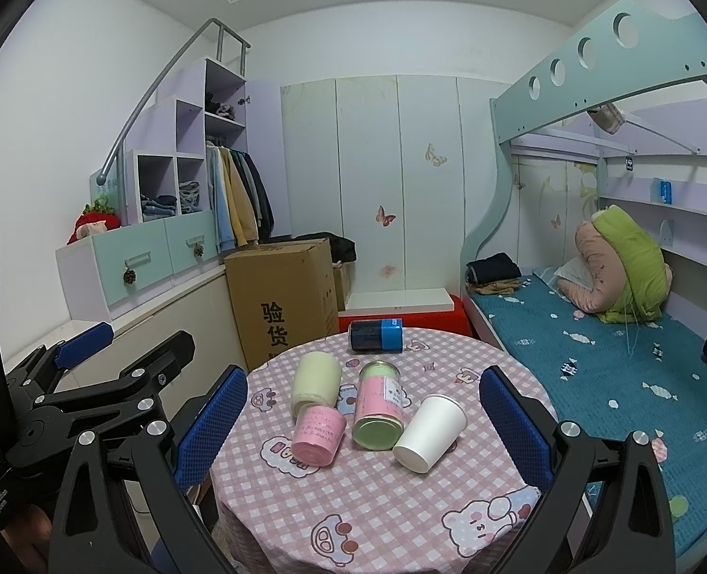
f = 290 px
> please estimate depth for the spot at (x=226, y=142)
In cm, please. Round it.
approx. 166 centimetres
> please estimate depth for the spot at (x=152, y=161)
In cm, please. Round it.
approx. 94 centimetres
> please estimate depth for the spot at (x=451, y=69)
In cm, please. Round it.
approx. 145 centimetres
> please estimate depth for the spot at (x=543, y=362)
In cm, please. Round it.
approx. 89 centimetres
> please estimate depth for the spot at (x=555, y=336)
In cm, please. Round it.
approx. 103 centimetres
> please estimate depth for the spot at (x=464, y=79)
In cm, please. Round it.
approx. 145 centimetres
